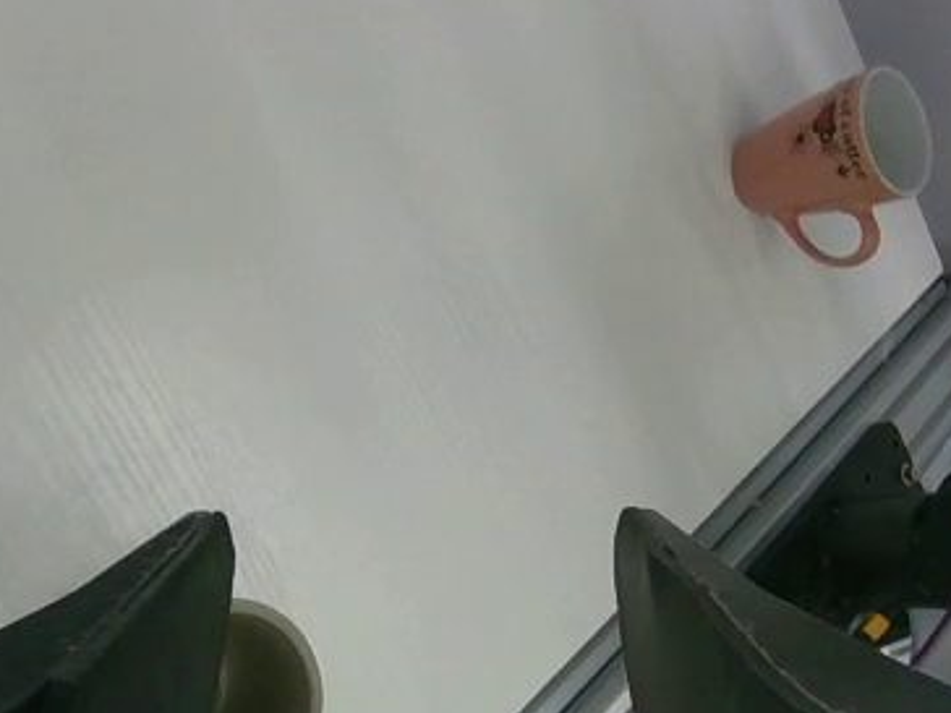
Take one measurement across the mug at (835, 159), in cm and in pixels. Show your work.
Real size ≈ 8.2 cm
Edge pixels: (801, 102), (880, 235)
Apparent size = sqrt((880 - 801)^2 + (235 - 102)^2) = 155 px
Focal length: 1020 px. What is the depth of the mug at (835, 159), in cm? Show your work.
Depth = focal length * real size / apparent size = 1020 * 8.2 / 155 = 54.0 cm
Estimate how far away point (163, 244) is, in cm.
37.4
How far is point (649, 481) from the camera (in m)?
0.513
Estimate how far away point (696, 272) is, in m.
0.554
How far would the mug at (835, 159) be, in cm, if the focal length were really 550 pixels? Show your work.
Depth = focal length * real size / apparent size = 550 * 8.2 / 155 = 29.1 cm
